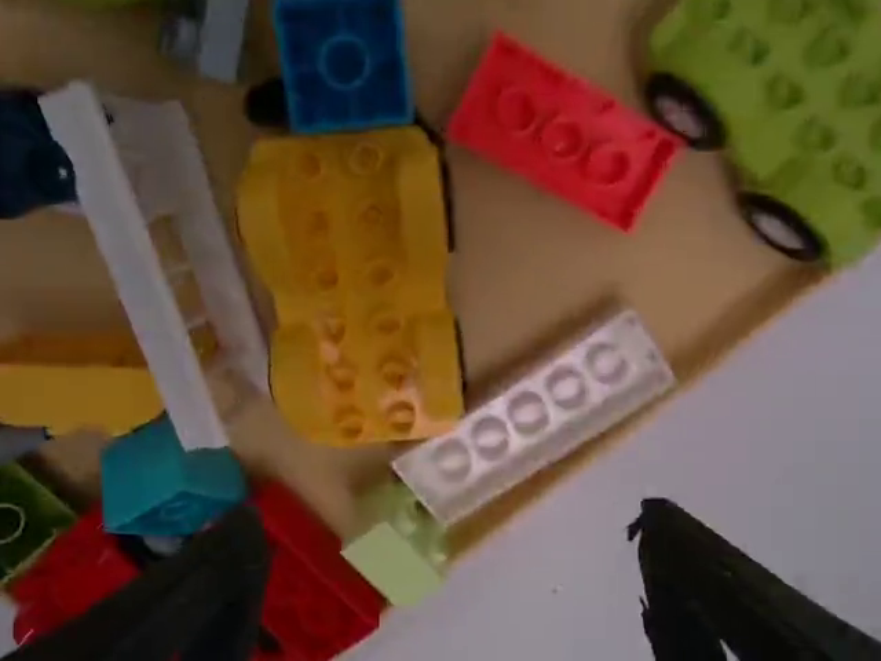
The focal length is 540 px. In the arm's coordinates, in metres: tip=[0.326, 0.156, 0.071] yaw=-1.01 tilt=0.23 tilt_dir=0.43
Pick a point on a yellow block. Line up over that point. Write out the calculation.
Yellow block: at (340, 212)
Spot straight below the gripper: (447, 395)
Error right in the image ≈ -0.029 m
Error up in the image ≈ 0.055 m
Image right, in the arm's axes = (cos(yaw), sin(yaw)) = (cos(-1.01), sin(-1.01)) = (0.532, -0.847)
Image up, in the arm's axes = (-sin(yaw), cos(yaw)) = (0.847, 0.532)
Move = error right × image right + error up × image up = -0.029 × (0.532, -0.847) + 0.055 × (0.847, 0.532) = (0.031, 0.054) m
Target = tip + move = (0.326, 0.156) + (0.031, 0.054) = (0.357, 0.210) m
Distance to move = √(0.031² + 0.054²) = 0.062 m
Already lined up (within 0.02 m)? 0.062 ≥ 0.02, so no
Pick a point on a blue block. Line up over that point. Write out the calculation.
Blue block: at (344, 61)
Spot straight below the gripper: (447, 395)
Error right in the image ≈ -0.026 m
Error up in the image ≈ 0.093 m
Image right, in the arm's axes = (cos(yaw), sin(yaw)) = (cos(-1.01), sin(-1.01)) = (0.532, -0.847)
Image up, in the arm's axes = (-sin(yaw), cos(yaw)) = (0.847, 0.532)
Move = error right × image right + error up × image up = -0.026 × (0.532, -0.847) + 0.093 × (0.847, 0.532) = (0.065, 0.071) m
Target = tip + move = (0.326, 0.156) + (0.065, 0.071) = (0.391, 0.227) m
Distance to move = √(0.065² + 0.071²) = 0.096 m
Already lined up (within 0.02 m)? 0.096 ≥ 0.02, so no
